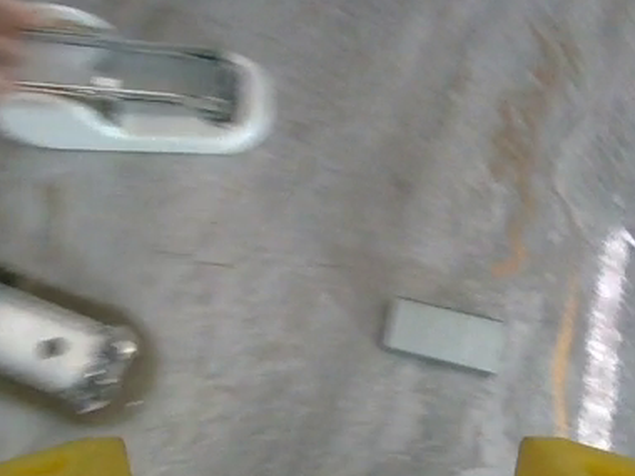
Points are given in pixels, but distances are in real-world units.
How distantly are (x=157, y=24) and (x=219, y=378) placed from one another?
10.1 centimetres

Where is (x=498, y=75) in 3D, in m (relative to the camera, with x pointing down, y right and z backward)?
(-0.045, 0.050, -0.180)

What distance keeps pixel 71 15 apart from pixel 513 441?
0.145 meters

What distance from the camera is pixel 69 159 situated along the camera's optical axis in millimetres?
171

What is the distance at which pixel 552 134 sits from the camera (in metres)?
0.174

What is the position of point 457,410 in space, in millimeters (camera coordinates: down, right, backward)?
(40, 32, -152)

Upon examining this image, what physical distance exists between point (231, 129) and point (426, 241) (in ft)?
0.186

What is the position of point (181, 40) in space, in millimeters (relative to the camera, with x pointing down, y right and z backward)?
(-55, -38, -183)

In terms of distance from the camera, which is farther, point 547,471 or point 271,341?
point 271,341

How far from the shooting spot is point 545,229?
0.544ft

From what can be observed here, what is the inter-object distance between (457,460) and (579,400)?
3.2 cm

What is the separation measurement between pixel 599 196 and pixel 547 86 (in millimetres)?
34

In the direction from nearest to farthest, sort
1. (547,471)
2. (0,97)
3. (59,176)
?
(547,471), (0,97), (59,176)

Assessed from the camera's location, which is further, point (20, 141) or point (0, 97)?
point (20, 141)

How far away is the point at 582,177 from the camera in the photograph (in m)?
0.170

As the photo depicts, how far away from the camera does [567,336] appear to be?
6.19 inches

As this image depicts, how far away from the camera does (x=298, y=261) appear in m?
0.163

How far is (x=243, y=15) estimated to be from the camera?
186mm

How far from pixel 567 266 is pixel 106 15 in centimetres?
14.3

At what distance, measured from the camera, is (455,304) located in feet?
0.523

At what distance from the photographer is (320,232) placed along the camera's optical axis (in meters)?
0.165

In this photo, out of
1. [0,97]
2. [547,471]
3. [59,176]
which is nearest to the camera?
[547,471]
